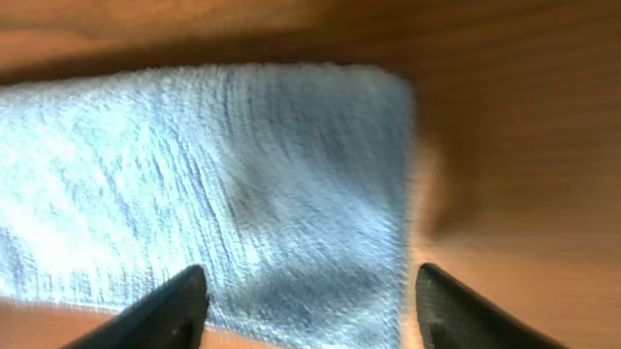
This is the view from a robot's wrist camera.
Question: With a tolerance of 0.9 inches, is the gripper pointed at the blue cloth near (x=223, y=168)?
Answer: no

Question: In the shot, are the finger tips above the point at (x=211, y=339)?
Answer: yes

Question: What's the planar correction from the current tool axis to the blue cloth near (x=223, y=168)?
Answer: left: 1.1 inches, up: 1.2 inches

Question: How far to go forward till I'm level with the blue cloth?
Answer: approximately 1 inch

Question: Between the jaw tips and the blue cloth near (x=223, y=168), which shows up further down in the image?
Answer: the jaw tips

